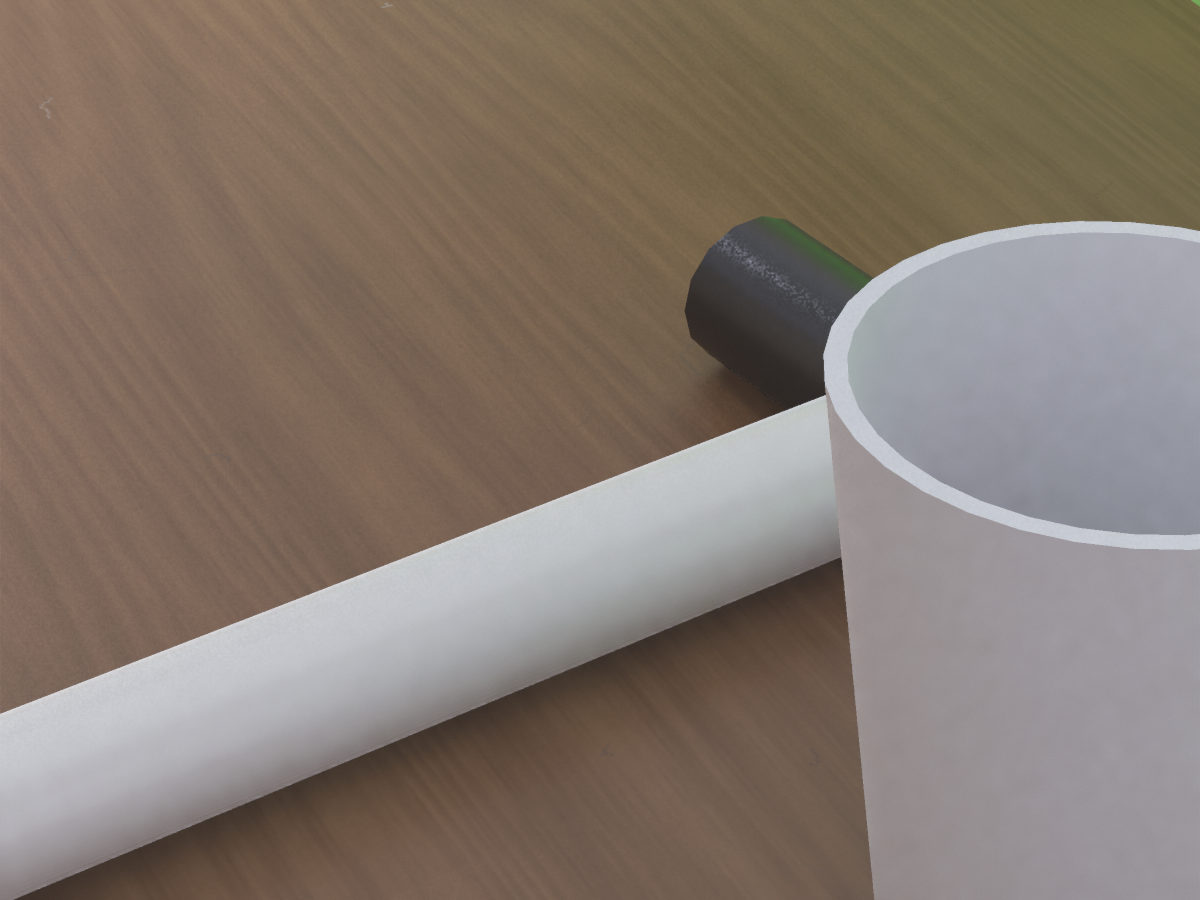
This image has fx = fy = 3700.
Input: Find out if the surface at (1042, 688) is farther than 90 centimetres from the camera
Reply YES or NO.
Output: NO
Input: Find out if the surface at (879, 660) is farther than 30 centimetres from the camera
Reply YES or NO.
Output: YES
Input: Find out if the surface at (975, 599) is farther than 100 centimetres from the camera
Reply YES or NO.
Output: NO
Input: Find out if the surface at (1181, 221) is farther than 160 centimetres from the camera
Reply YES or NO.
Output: NO
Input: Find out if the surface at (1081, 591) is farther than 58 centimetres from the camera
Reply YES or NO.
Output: NO
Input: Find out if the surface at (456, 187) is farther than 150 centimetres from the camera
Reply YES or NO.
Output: NO
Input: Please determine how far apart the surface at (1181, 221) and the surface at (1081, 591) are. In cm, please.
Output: About 26.3 centimetres apart.
